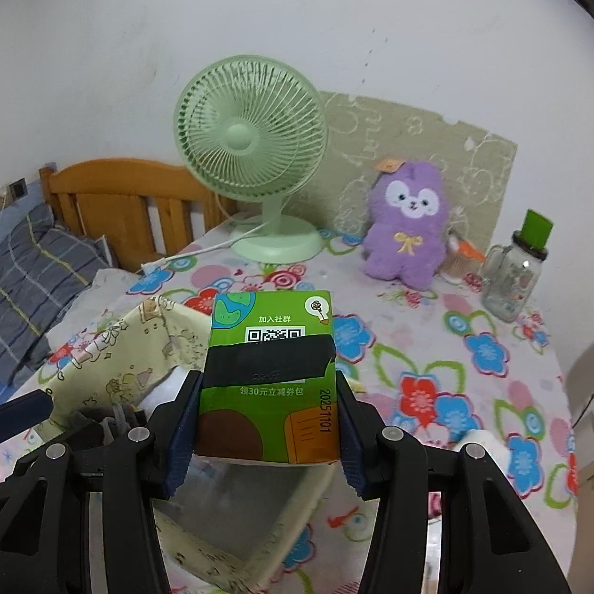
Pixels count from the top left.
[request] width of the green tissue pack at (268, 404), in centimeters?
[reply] 4.9
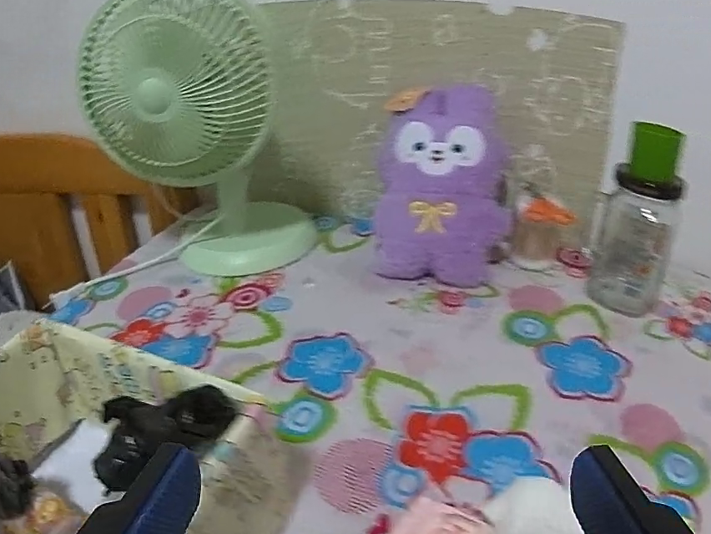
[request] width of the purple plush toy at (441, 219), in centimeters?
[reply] 11.7
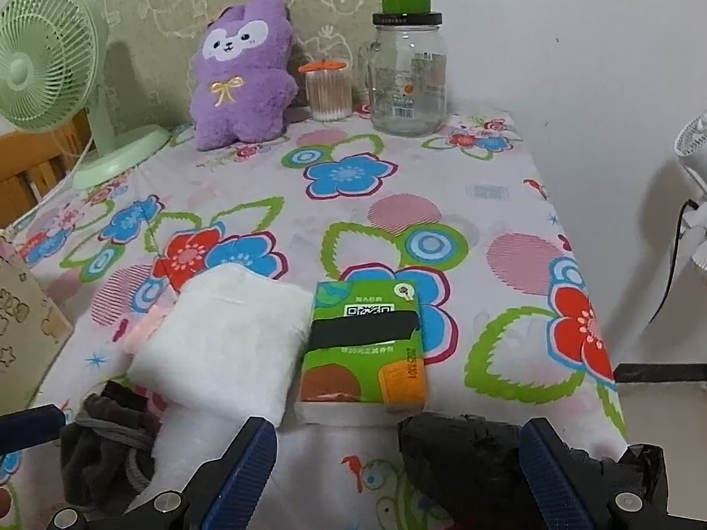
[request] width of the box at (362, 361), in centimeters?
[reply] 5.2
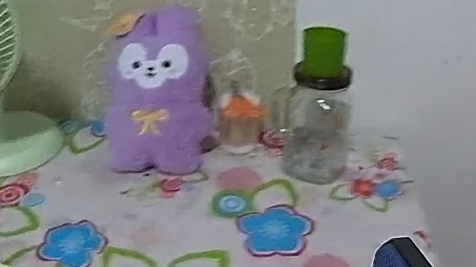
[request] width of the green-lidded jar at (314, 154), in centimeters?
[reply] 7.6
